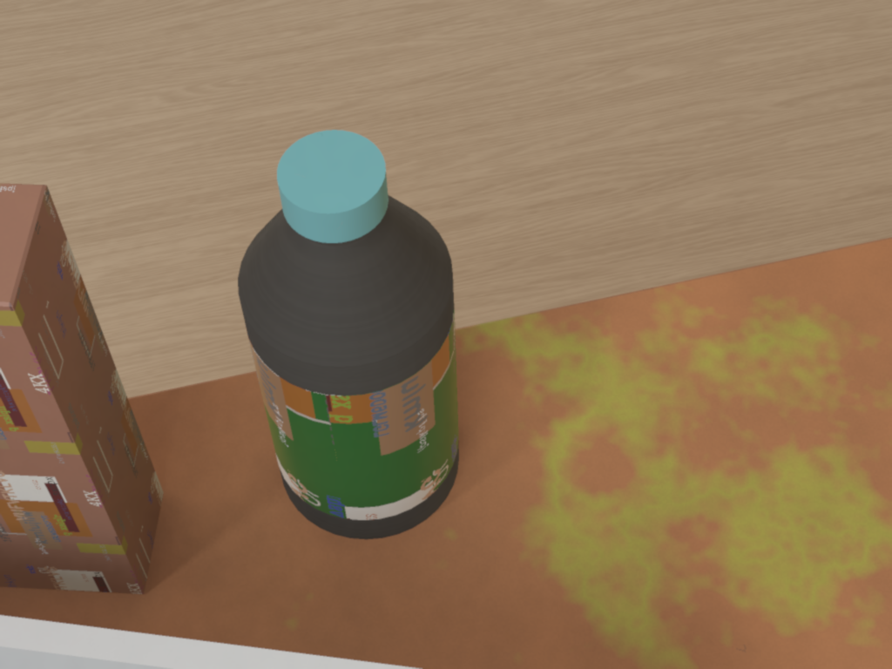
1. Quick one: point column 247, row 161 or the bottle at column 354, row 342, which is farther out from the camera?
point column 247, row 161
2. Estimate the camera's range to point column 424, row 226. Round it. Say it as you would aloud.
forty-five centimetres
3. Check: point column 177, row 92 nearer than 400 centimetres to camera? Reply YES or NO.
YES
